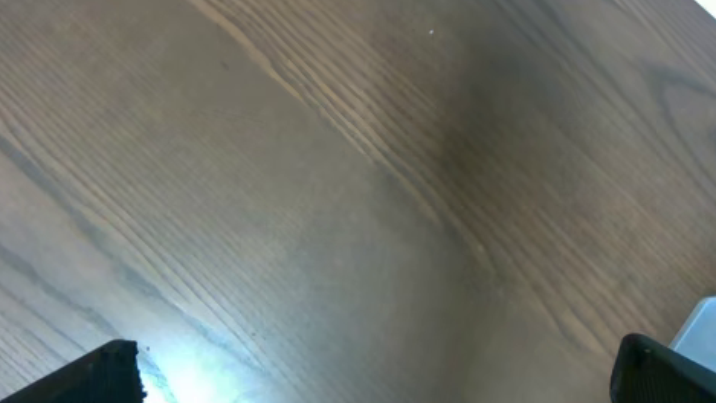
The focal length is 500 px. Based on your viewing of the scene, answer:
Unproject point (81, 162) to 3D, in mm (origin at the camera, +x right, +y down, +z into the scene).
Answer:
(-221, -31, 397)

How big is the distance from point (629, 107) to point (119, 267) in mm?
471

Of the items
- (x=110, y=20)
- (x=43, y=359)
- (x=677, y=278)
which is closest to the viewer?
(x=43, y=359)

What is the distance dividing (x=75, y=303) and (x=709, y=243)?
549 mm

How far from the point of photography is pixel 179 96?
16.25 inches

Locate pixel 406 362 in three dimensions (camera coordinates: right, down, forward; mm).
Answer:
(40, 131, 405)

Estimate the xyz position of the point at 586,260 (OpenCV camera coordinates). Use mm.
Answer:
(203, 52, 436)

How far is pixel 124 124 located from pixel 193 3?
0.120 meters

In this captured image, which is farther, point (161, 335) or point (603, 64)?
point (603, 64)

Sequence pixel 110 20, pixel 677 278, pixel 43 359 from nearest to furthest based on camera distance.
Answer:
pixel 43 359, pixel 110 20, pixel 677 278

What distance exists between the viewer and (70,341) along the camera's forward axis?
378 millimetres

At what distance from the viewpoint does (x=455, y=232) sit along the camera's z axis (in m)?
0.425

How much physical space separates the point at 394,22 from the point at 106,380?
1.362ft

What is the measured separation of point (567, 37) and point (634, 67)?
7.3 cm

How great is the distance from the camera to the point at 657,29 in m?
0.478

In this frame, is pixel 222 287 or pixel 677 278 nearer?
pixel 222 287

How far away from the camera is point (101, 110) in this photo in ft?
1.324

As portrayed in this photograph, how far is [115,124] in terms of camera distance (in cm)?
40.3

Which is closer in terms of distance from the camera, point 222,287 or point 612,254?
point 222,287

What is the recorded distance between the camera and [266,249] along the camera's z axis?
1.326 feet

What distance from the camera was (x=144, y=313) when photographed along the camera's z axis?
387mm

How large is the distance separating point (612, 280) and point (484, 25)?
259mm

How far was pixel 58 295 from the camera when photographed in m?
0.382
